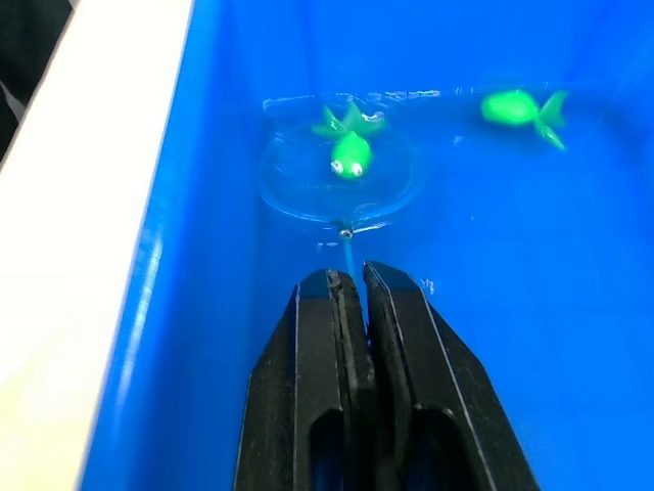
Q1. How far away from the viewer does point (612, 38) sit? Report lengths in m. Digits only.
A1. 0.18

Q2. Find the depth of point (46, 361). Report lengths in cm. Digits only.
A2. 17

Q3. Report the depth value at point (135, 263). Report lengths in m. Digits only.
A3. 0.09

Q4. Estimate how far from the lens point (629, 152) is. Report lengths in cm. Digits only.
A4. 19

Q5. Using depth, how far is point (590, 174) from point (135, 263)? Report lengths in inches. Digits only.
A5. 8

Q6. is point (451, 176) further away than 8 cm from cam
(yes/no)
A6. Yes.

